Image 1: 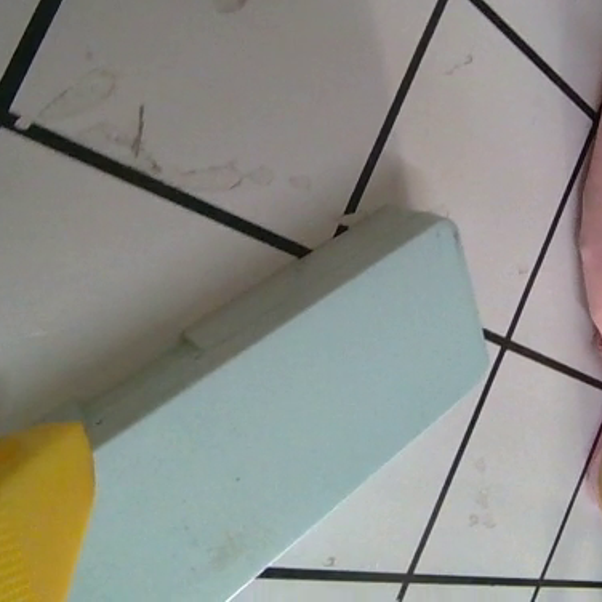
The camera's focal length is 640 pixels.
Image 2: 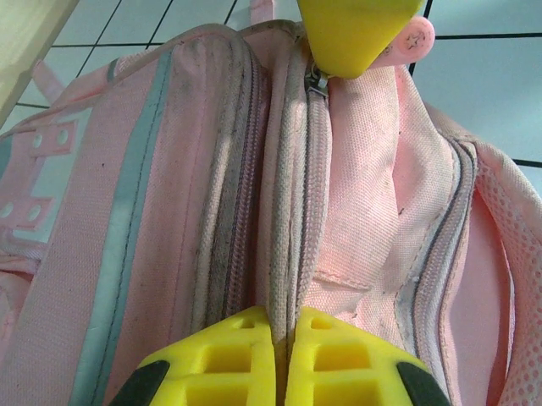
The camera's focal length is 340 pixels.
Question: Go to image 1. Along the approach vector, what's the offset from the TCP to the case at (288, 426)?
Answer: Close to 58 mm.

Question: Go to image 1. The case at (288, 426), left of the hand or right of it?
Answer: Easy: left.

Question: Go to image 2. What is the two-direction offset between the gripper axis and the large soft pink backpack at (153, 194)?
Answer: Jog 47 mm to the left and 17 mm up.

